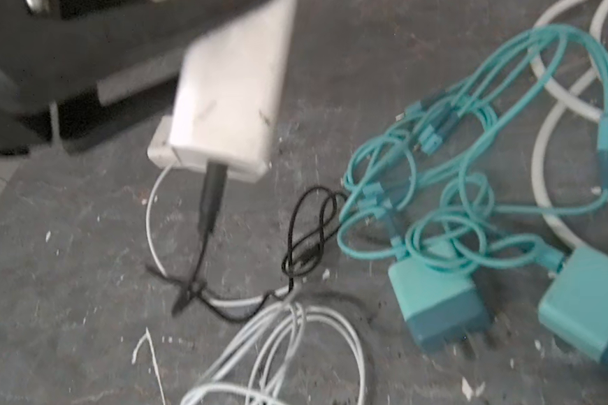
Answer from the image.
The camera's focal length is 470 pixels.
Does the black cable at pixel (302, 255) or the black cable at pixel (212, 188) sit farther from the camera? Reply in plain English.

The black cable at pixel (302, 255) is the more distant one.

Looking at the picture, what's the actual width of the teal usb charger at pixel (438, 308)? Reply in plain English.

It's about 1.6 inches across.

